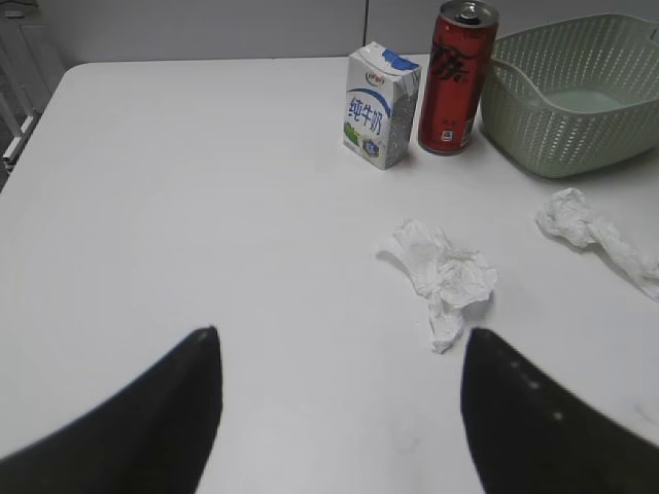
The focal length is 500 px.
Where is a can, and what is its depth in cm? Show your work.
Location: (455, 77)
Edges: (428, 70), (482, 83)
Span in the image = sqrt((482 - 428)^2 + (83 - 70)^2) = 56 px
Actual span: about 5.4 cm
Distance from the camera = focal length * actual span / span in the image = 500 * 5.4 / 56 = 48.2 cm
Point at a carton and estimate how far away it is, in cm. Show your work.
Location: (379, 105)
Edges: (371, 162), (387, 49)
Span in the image = sqrt((387 - 371)^2 + (162 - 49)^2) = 114 px
Actual span: about 11.5 cm
Distance from the camera = focal length * actual span / span in the image = 500 * 11.5 / 114 = 50.4 cm
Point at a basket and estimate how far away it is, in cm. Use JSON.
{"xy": [555, 134], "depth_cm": 47.2}
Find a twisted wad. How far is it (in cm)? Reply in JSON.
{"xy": [596, 236], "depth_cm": 45.0}
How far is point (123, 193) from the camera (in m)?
0.508
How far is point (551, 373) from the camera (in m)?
0.384
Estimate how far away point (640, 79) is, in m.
0.568
